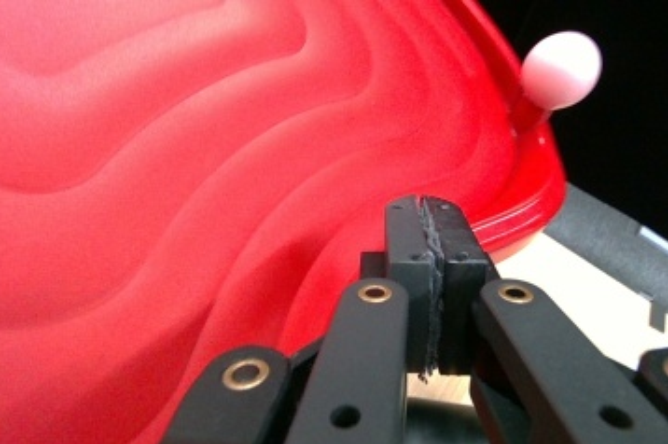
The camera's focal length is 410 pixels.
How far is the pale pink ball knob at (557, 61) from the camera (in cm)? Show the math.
True size ≈ 3.0 cm
Edges: (545, 38), (577, 101)
Size in pixels = √((577 - 545)² + (101 - 38)²) = 71 px
Distance = focal length × true size / size in pixels = 410 × 3.0 / 71 = 17.3 cm
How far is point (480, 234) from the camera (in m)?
0.14
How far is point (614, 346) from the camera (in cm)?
50.8
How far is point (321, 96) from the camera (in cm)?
13.8
